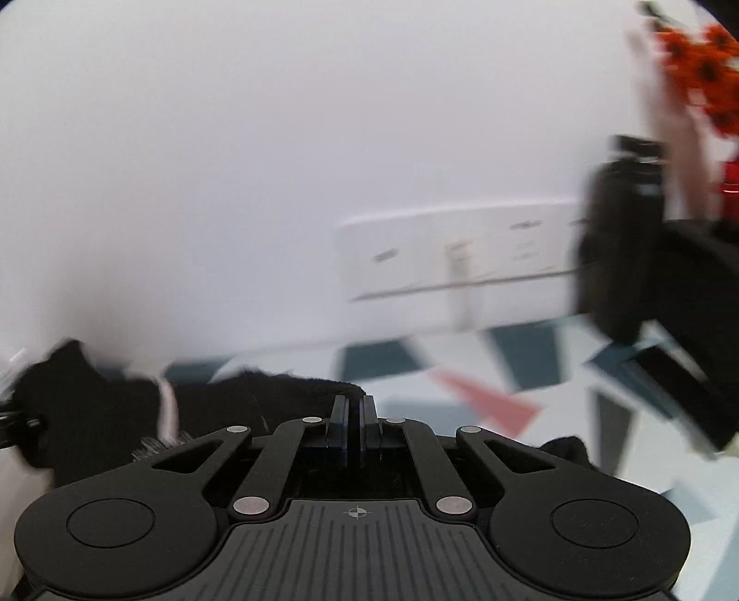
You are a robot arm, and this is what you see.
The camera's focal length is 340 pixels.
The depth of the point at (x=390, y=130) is 0.312 m.
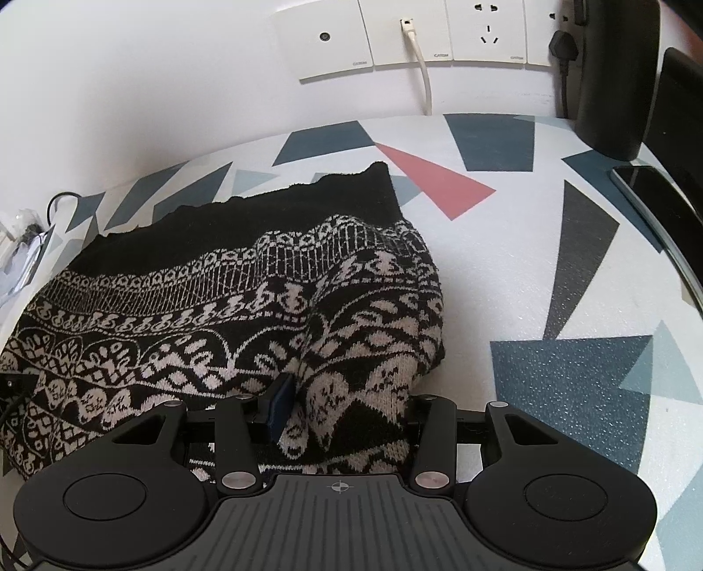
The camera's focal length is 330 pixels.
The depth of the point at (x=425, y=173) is 0.255 m.
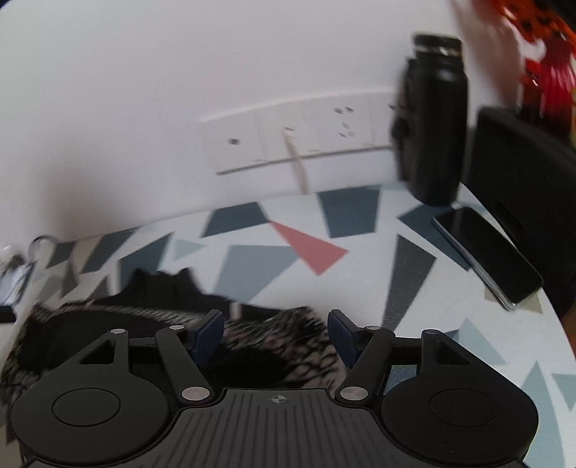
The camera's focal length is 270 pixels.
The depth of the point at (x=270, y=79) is 0.317 m.
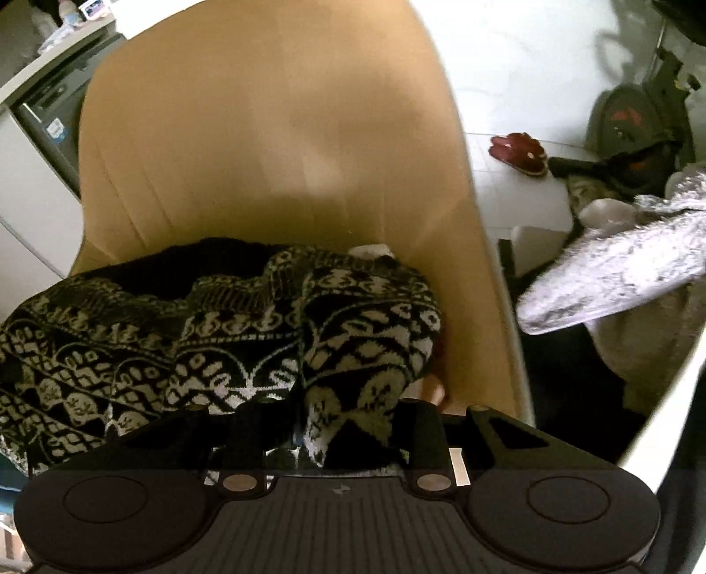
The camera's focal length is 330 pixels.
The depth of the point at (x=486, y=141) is 1.086 m.
